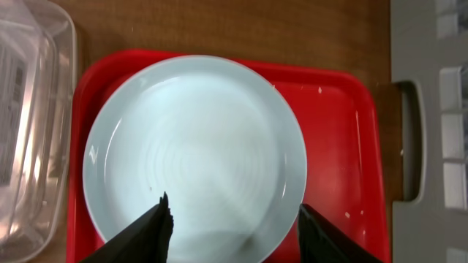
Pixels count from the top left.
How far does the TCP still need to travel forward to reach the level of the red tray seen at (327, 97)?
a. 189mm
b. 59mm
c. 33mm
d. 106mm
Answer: a
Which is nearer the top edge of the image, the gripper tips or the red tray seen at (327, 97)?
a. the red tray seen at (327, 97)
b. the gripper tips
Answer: a
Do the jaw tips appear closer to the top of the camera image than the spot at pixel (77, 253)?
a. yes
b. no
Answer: a
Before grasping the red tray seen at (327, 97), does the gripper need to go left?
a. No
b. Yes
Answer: a
